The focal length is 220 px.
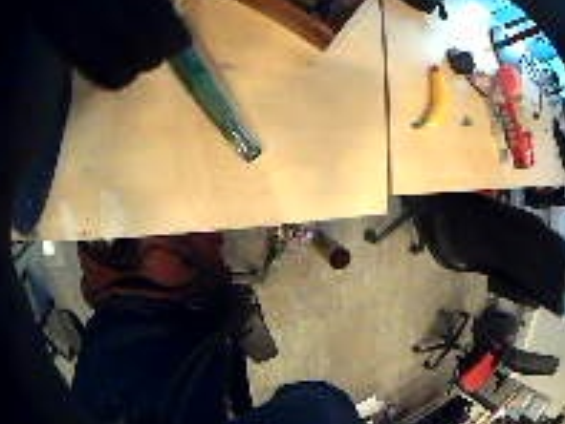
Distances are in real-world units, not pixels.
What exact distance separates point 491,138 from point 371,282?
4.073 ft

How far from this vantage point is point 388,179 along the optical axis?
0.372 metres

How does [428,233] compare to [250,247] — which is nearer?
[428,233]

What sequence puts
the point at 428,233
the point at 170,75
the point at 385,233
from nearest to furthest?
the point at 170,75 → the point at 428,233 → the point at 385,233

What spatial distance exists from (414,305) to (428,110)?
167.7 centimetres

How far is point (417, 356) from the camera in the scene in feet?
5.146

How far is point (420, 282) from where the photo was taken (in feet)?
4.866

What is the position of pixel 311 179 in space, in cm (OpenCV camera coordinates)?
(4.4, -5.2, 35.0)

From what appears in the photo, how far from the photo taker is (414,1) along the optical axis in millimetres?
290

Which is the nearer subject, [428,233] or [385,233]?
[428,233]

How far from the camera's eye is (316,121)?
33.9 cm

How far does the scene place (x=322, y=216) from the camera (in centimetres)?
35.9

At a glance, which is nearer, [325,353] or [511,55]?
[511,55]

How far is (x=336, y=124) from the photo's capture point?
345 millimetres

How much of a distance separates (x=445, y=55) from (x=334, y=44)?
0.961 feet

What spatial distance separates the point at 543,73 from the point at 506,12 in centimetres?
43.4

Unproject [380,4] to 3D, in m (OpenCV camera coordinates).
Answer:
(0.173, -0.453, 0.320)

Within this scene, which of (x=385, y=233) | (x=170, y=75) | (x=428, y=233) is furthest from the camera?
(x=385, y=233)

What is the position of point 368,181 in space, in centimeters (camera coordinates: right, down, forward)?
(14.8, -5.2, 36.4)

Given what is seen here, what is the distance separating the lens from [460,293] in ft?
5.186

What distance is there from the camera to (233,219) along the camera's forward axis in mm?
338

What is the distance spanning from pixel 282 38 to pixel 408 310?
1885 millimetres

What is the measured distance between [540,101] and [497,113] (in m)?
0.481
